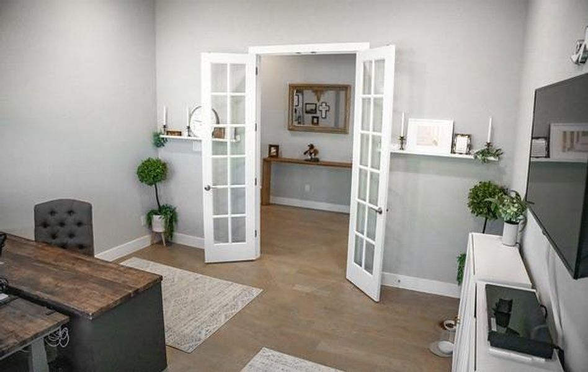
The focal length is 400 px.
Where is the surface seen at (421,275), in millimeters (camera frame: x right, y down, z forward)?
(1277, 898, 3982)

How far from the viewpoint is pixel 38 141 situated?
366cm

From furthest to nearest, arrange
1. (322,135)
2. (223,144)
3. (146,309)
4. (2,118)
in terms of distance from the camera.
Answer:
(322,135)
(223,144)
(2,118)
(146,309)

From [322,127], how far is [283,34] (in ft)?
9.17

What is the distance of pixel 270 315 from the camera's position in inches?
136

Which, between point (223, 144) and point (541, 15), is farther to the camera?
point (223, 144)

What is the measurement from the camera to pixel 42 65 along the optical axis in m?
3.64

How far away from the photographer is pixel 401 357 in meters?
2.92

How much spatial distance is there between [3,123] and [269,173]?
174 inches

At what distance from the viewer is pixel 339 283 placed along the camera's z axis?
13.6 ft

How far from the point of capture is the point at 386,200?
12.1 feet

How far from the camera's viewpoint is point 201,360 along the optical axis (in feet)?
9.29

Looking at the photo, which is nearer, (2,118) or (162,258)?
(2,118)

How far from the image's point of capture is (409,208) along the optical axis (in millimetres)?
3926

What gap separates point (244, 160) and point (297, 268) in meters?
1.37

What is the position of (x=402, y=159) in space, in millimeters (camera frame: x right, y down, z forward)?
(1057, -264, 3883)

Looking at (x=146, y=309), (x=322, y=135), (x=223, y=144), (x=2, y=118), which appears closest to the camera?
(x=146, y=309)

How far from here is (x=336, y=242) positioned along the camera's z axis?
5.45m

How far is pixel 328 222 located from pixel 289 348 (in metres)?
3.52

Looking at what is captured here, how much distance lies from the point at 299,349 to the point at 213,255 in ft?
6.27

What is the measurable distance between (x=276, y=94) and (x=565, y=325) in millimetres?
6235

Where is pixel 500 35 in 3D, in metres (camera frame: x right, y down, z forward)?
(1.76, -1.29, 3.39)

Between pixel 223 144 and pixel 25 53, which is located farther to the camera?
pixel 223 144
